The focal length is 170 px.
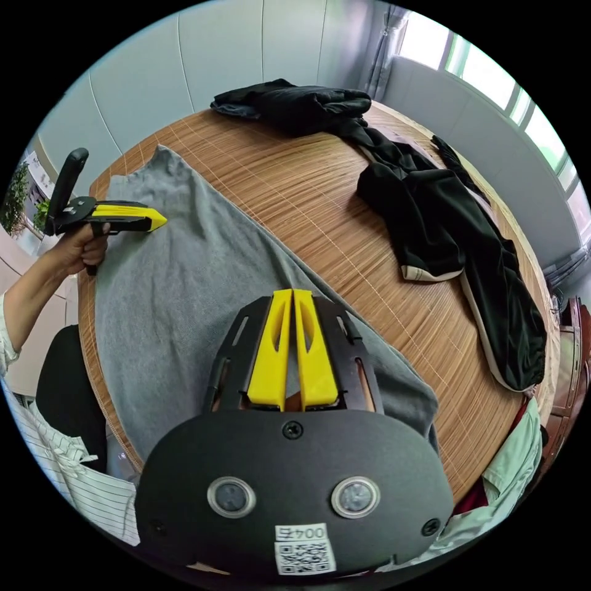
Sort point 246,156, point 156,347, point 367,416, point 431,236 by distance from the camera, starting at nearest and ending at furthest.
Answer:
point 367,416 < point 156,347 < point 431,236 < point 246,156

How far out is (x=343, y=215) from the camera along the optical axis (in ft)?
0.836

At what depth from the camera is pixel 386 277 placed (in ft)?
0.758

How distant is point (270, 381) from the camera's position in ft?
0.214

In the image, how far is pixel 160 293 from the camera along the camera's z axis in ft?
0.631

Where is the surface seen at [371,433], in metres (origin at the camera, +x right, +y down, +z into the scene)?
(0.024, 0.042, 0.042)

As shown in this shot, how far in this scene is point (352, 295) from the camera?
0.721 feet

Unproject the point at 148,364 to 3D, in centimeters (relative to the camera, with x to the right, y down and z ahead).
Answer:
(-19.5, 8.4, 16.6)

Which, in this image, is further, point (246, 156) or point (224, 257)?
point (246, 156)

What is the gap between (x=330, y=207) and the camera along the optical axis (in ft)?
0.844

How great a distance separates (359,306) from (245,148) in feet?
1.401

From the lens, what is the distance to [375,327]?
0.211 metres

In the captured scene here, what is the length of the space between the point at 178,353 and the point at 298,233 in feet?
0.741

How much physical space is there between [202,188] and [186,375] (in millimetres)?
301

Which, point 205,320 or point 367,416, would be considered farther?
point 205,320

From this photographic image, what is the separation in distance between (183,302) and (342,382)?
208 mm

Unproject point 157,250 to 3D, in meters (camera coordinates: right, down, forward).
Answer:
(-0.221, -0.077, 0.211)

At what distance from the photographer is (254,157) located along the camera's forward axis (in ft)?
0.948

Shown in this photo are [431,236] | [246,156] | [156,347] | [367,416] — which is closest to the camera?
[367,416]

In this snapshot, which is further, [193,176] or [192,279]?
[193,176]

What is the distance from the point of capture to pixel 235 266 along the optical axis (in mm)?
209

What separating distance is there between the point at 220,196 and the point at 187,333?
0.224 m

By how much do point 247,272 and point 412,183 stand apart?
0.961 feet
